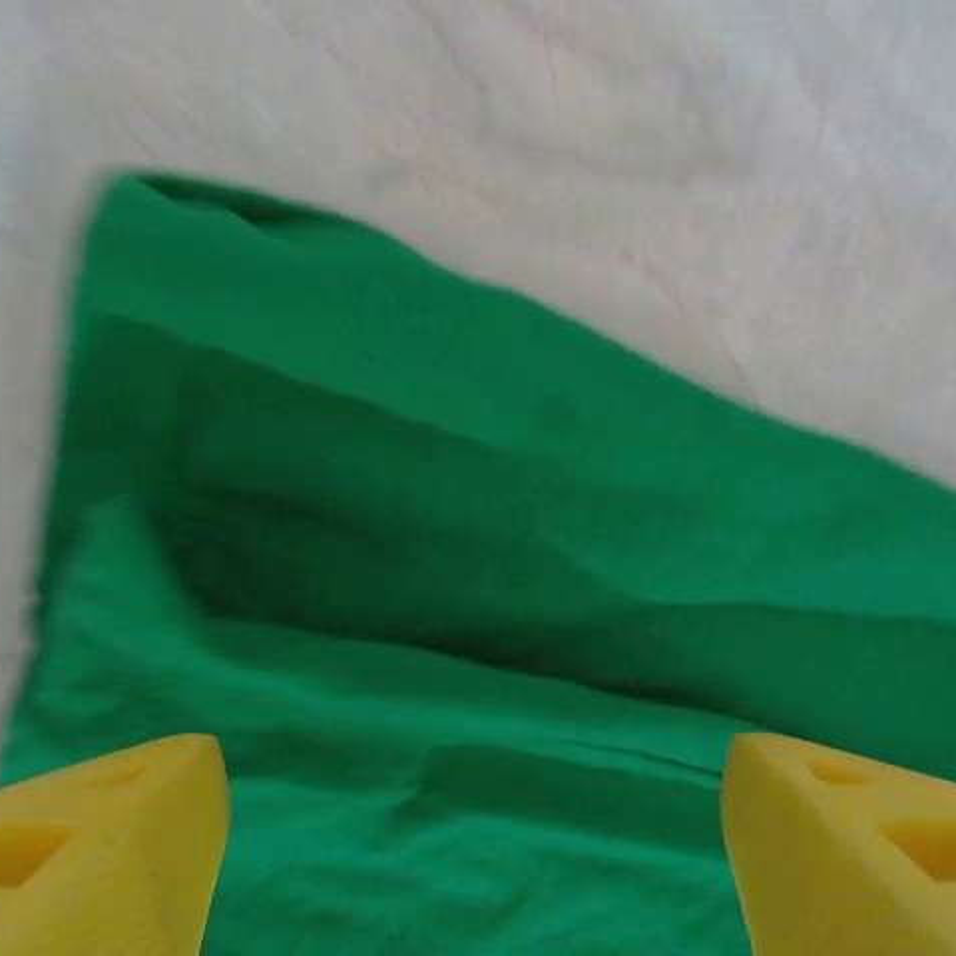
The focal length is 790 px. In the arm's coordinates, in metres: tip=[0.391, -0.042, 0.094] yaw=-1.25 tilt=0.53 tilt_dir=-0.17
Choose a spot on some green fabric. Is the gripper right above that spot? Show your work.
Green fabric: pixel (473, 576)
Spot straight below the gripper: (381, 656)
Gap right in the image ≈ 0.021 m
Gap up in the image ≈ 0.015 m
Image right, in the arm's axes = (cos(yaw), sin(yaw)) = (cos(-1.25), sin(-1.25)) = (0.315, -0.949)
Image up, in the arm's axes = (-sin(yaw), cos(yaw)) = (0.949, 0.315)
Move = gap right · image right + gap up · image up = 0.021 · (0.315, -0.949) + 0.015 · (0.949, 0.315) = (0.021, -0.015) m
Target = tip + move = (0.391, -0.042) + (0.021, -0.015) = (0.412, -0.057) m
Length of the move = √(0.021² + (-0.015)²) = 0.026 m
Lined up (within 0.02 m)? 0.026 ≥ 0.02, so no
